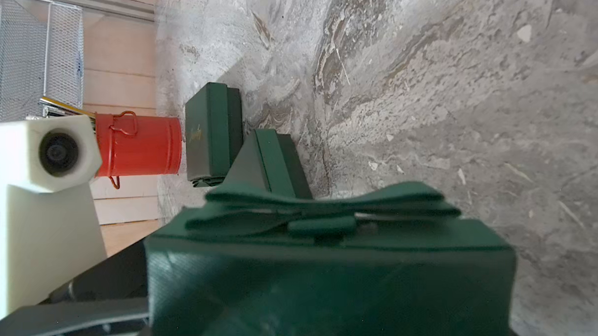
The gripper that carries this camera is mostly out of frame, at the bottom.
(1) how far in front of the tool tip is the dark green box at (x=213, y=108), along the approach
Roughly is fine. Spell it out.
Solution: Nine inches
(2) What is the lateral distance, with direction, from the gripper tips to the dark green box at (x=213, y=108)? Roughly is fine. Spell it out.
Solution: Left: four inches
